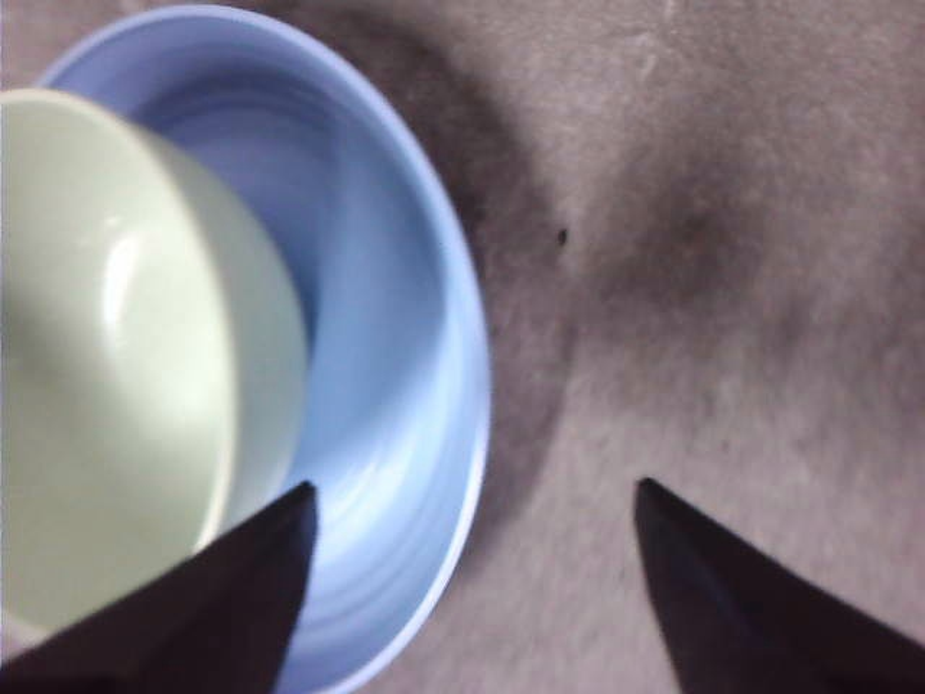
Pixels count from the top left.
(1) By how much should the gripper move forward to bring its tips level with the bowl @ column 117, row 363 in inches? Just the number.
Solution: 4.0
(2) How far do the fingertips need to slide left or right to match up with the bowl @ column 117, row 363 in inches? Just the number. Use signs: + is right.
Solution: -4.8
